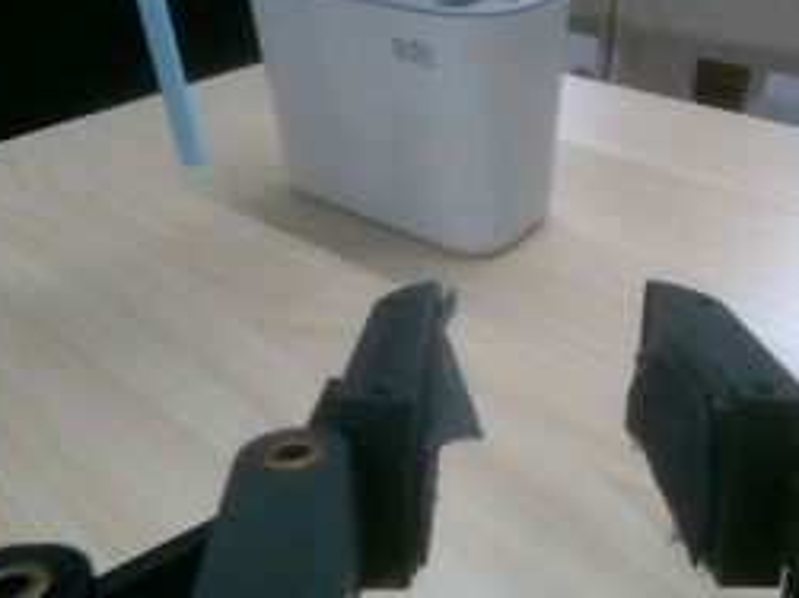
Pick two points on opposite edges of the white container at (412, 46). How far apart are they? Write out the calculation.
Real span ≈ 14.2 cm
Edge pixels: (270, 88), (555, 116)
Span in the image = sqrt((555 - 270)^2 + (116 - 88)^2) = 286 px
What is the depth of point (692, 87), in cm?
213.1
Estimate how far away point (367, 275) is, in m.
0.318
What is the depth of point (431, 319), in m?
0.095
